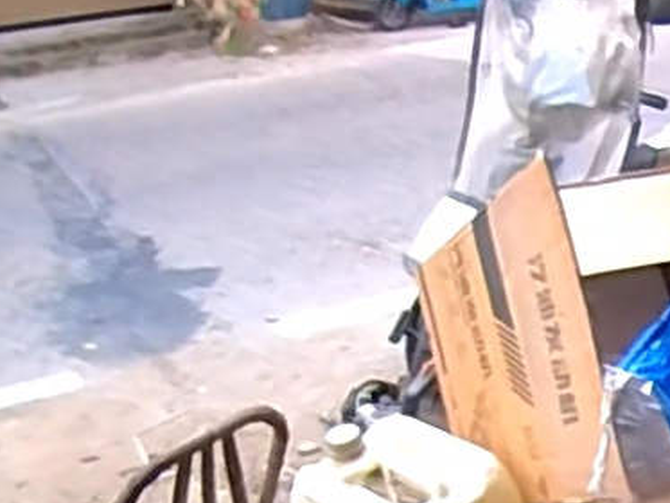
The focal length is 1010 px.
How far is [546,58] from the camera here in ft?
9.321

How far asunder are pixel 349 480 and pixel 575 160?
157.9 cm

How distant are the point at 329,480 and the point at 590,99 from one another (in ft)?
5.372

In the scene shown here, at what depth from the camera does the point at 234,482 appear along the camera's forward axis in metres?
1.588

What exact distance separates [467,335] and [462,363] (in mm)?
57

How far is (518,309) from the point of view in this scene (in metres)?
1.231

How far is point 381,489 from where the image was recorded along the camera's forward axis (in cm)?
133.1

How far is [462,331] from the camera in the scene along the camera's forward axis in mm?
1422

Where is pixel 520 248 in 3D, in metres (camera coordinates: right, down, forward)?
(0.224, -0.003, 1.211)

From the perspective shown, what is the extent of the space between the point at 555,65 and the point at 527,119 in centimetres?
16.7

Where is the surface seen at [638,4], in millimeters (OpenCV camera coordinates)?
(773, -627, 2565)

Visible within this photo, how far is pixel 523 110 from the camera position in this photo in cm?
291.1

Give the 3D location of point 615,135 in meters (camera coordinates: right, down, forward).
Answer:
(0.745, -0.307, 2.669)

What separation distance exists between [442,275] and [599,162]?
1.371 meters

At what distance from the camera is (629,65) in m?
2.622

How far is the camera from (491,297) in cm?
130.1

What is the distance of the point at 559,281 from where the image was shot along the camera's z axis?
1124 mm
